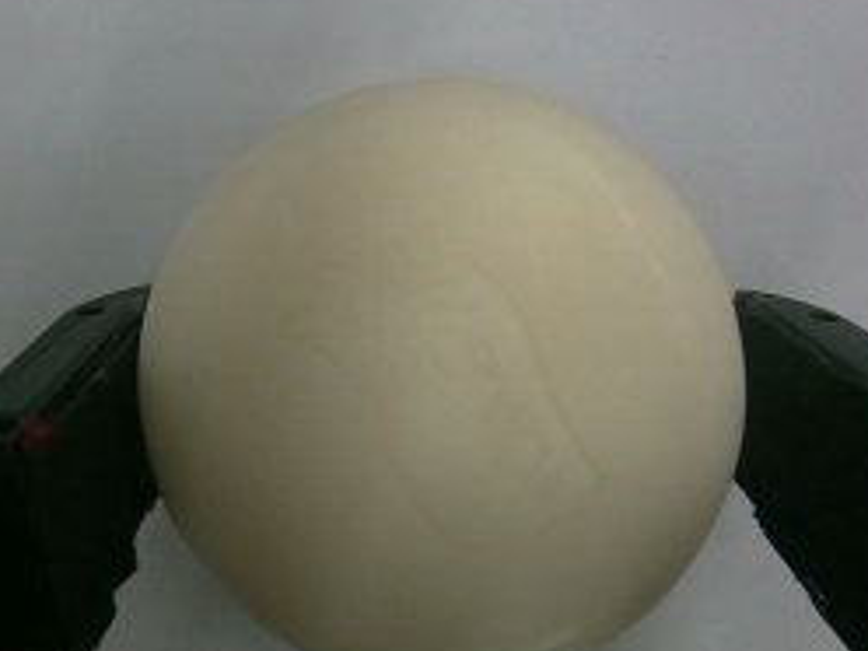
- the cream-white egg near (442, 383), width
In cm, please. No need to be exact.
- 6cm.
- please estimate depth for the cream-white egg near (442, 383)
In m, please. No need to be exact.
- 0.07m.
